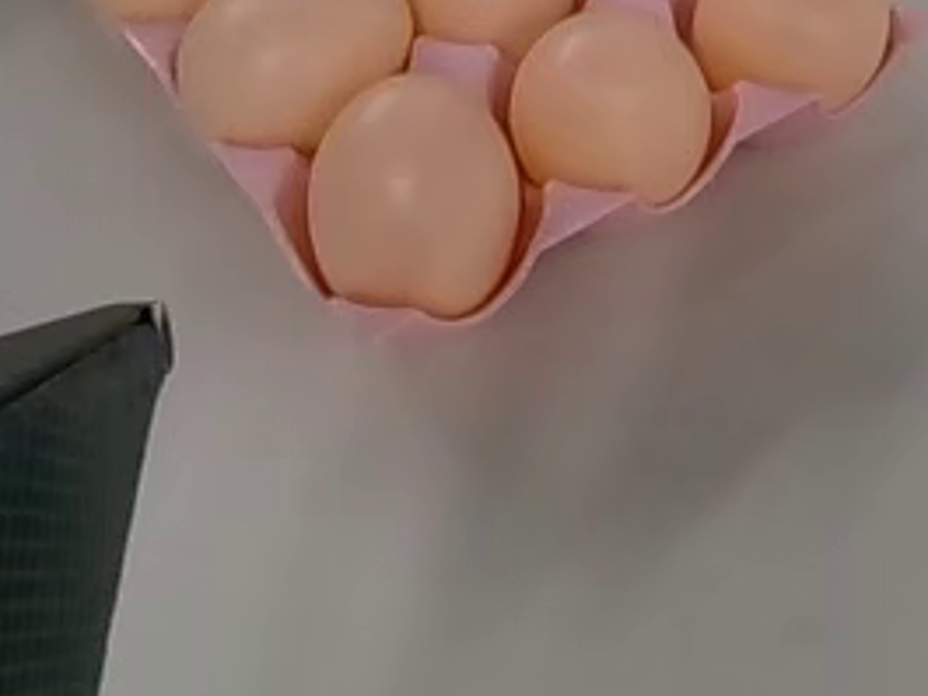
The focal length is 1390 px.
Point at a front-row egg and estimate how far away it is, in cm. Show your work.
Location: (611, 110)
Endpoints: (517, 81), (709, 123)
Apparent size = sqrt((709 - 517)**2 + (123 - 81)**2) = 197 px
Actual size ~ 3.8 cm
Distance from the camera = focal length * actual size / apparent size = 1390 * 3.8 / 197 = 26.8 cm
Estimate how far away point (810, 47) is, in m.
0.280
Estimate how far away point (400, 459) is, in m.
0.258
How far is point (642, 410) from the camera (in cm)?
26.3
